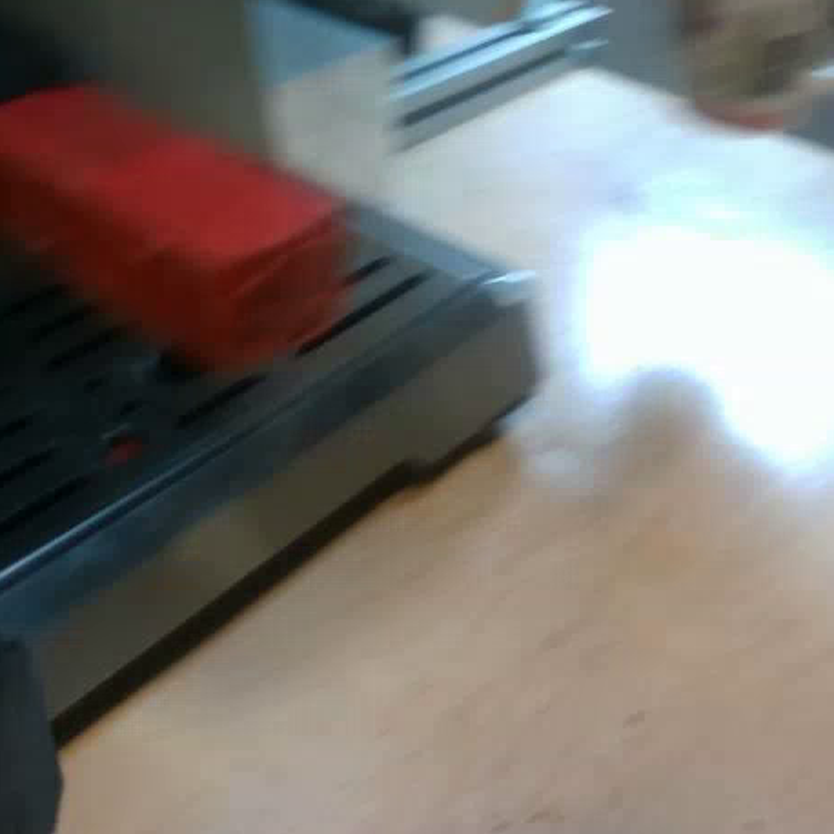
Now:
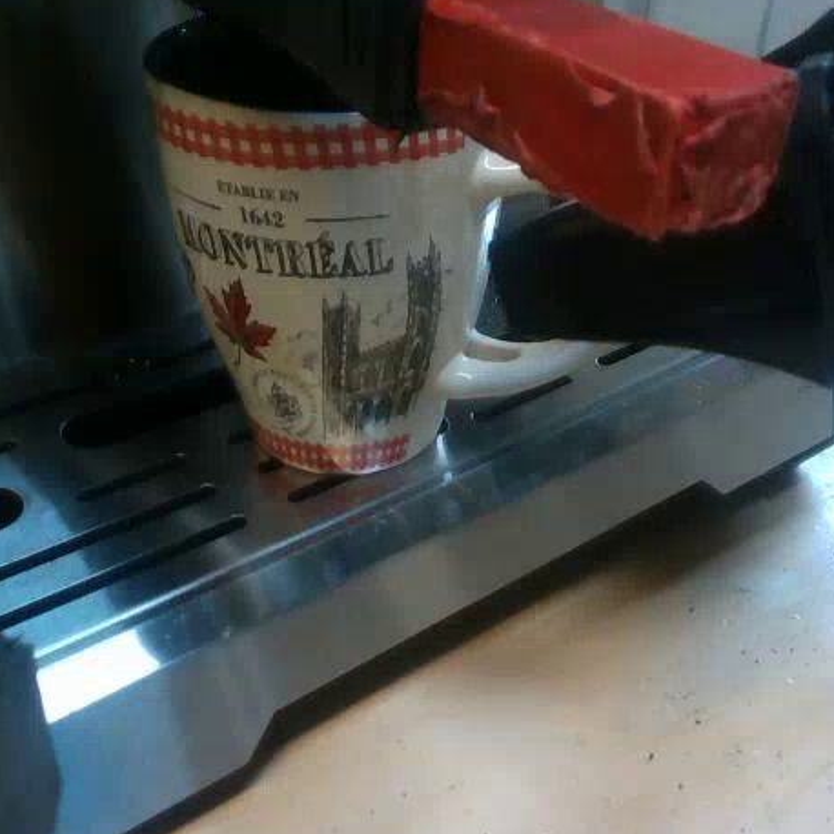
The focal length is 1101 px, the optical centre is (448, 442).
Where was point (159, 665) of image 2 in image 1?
out of view
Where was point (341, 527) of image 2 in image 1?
[28, 580]
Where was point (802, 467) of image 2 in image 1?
[505, 422]
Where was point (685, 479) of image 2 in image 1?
[392, 459]
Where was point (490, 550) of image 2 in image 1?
[197, 570]
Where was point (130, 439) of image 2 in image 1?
out of view
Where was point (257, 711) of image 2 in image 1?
out of view
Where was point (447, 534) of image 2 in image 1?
[146, 566]
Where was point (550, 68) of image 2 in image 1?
[90, 213]
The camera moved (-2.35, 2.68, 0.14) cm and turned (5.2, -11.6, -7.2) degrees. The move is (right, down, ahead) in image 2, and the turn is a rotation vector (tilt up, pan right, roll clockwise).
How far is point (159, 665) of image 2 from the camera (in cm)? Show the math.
Match in image 1: out of view, so can't triangulate
Depth by eye ≈ 23.9 cm
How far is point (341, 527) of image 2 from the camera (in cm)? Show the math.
Match in image 1: (28, 580)
Lens distortion: small
With the camera's turn undone = (28, 580) rotated by (-5.2, 11.6, 7.2) degrees = (245, 634)
Disparity in y = 634 - 527 = 107 px
Pixels from centre = 634 - 442 = 192 px
Depth = (focal length · move down - pixels from centre · move ahead) / disparity = (1101 · 2.68 - 192 · 0.14) / 107 = (2950.68 - 26.88) / 107 = 2923.8 / 107 = 27.3 cm
